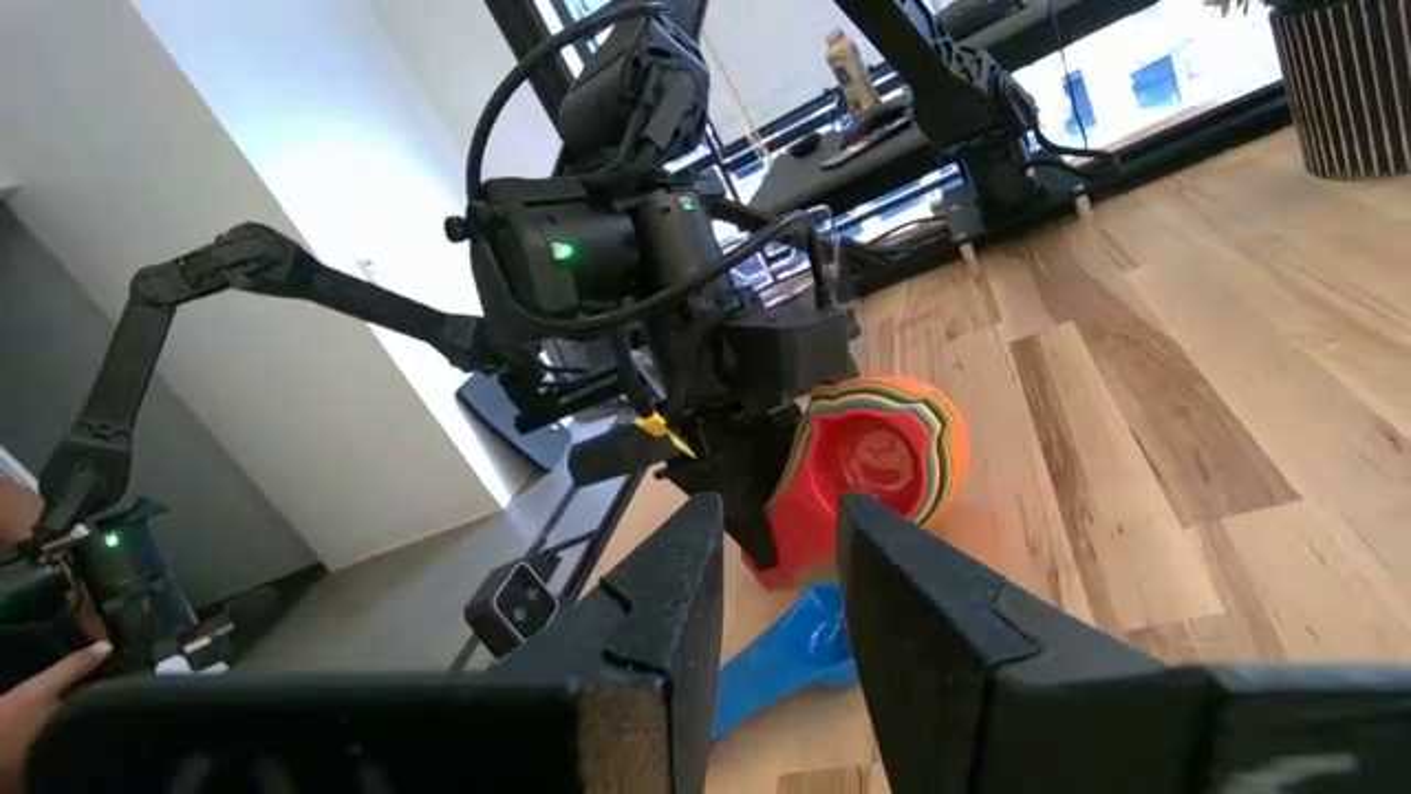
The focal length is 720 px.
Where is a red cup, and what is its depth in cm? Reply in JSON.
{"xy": [878, 475], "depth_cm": 35.8}
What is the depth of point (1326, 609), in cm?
24.5
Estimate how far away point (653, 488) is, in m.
0.60
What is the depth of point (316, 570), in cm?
366.4
